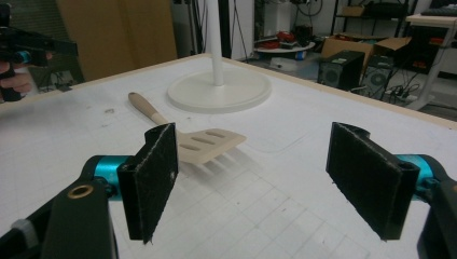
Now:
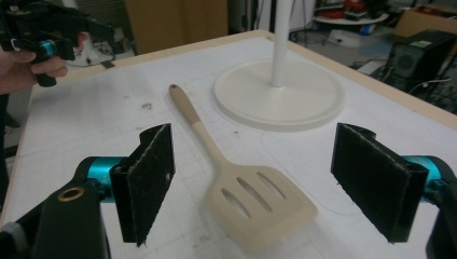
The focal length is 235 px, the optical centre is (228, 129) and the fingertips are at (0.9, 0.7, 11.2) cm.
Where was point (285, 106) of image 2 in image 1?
[226, 96]
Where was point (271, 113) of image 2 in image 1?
[215, 101]
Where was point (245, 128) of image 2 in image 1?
[196, 115]
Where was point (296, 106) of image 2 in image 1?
[235, 95]
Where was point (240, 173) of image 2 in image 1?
[193, 135]
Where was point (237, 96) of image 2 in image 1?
[187, 94]
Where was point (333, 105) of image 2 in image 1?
[263, 91]
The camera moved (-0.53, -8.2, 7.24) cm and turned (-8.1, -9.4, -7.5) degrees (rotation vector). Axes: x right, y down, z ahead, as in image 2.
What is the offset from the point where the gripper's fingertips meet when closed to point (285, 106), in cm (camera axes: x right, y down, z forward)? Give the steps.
In image 1: (226, 96)
Lens distortion: small
With the camera's turn undone = (226, 96) rotated by (8.1, 9.4, 7.5) degrees = (272, 63)
Parallax in y = 63 - 106 = -43 px
Pixels from centre = 63 - 129 = -66 px
Depth = (focal length * move down - pixels from centre * move ahead) / parallax = (235 * (-8.2) - (-66) * 7.24) / (-43) = (-1927 - (-477.84)) / (-43) = -1449.16 / (-43) = 33.7 cm
Right of the camera = (x - centre x) * depth / focal length = (285 - 228) * 33.7 / 235 = 8.2 cm
Down from the camera = (y - centre y) * depth / focal length = (106 - 129) * 33.7 / 235 = -3.3 cm
From the fingertips = (right, down, depth) - fingertips = (8.2, -3.3, 33.7) - (0.9, 0.7, 11.2) = (7.3, -4.0, 22.5) cm
If I closed now, would that point be between the fingertips? no
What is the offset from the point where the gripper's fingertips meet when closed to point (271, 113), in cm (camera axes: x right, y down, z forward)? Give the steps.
In image 1: (215, 101)
Lens distortion: small
With the camera's turn undone = (215, 101) rotated by (8.1, 9.4, 7.5) degrees = (260, 67)
Parallax in y = 67 - 113 = -46 px
Pixels from centre = 67 - 129 = -62 px
Depth = (focal length * move down - pixels from centre * move ahead) / parallax = (235 * (-8.2) - (-62) * 7.24) / (-46) = (-1927 - (-448.88)) / (-46) = -1478.12 / (-46) = 32.1 cm
Right of the camera = (x - centre x) * depth / focal length = (271 - 228) * 32.1 / 235 = 5.9 cm
Down from the camera = (y - centre y) * depth / focal length = (113 - 129) * 32.1 / 235 = -2.2 cm
From the fingertips = (right, down, depth) - fingertips = (5.9, -2.2, 32.1) - (0.9, 0.7, 11.2) = (5.0, -2.9, 20.9) cm
If I closed now, would that point be between the fingertips? no
